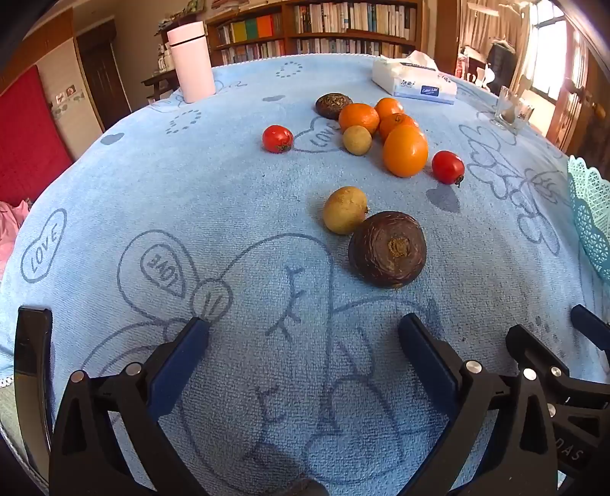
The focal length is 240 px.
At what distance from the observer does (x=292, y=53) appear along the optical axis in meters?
1.128

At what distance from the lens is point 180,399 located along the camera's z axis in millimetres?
84

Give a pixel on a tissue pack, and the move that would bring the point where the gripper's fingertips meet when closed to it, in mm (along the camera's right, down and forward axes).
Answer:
(414, 82), offset (166, -285, 121)

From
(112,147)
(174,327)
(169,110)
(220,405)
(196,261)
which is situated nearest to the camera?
(220,405)

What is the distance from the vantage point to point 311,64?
1.160 ft

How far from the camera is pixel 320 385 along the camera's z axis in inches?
3.53

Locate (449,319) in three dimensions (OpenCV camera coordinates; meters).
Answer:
(0.078, 0.036, 0.104)

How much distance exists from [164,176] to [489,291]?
270 mm

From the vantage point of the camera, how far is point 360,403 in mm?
84

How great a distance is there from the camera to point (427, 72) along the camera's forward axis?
0.817 ft

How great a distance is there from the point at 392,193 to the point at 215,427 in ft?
0.584

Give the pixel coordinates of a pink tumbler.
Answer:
(192, 61)

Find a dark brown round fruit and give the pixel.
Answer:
(387,248)

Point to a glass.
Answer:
[511, 111]

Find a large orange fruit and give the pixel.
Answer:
(404, 150)

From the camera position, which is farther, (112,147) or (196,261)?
(112,147)

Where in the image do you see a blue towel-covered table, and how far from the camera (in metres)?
(190, 198), 0.165 metres

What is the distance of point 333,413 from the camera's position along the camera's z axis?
0.268 ft

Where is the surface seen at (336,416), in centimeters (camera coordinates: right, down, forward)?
(1.4, 6.9, 8.1)

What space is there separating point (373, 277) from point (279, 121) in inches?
8.01

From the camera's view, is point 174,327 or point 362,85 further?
point 362,85

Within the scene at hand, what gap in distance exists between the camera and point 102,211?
15.7cm

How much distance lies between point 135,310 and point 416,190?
0.210 metres
